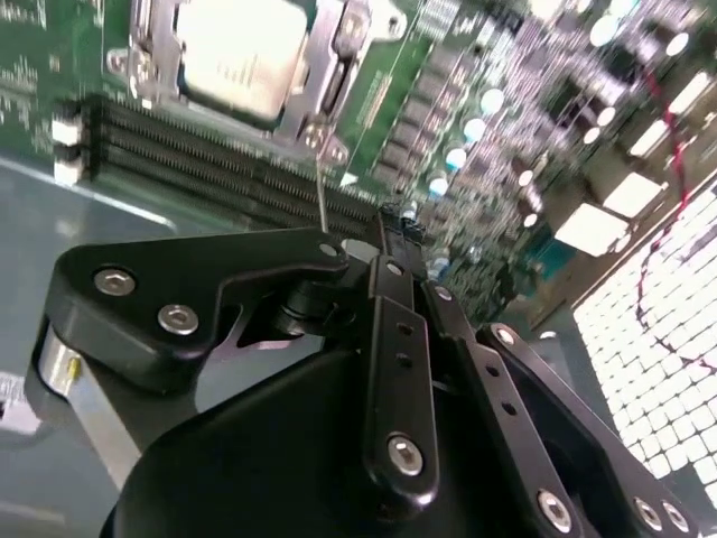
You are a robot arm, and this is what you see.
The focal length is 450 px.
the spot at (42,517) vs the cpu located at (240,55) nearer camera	spot at (42,517)
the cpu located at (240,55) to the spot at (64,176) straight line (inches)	4
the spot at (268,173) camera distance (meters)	0.20
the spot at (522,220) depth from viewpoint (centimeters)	20
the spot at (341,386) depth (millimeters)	80
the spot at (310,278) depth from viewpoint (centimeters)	11
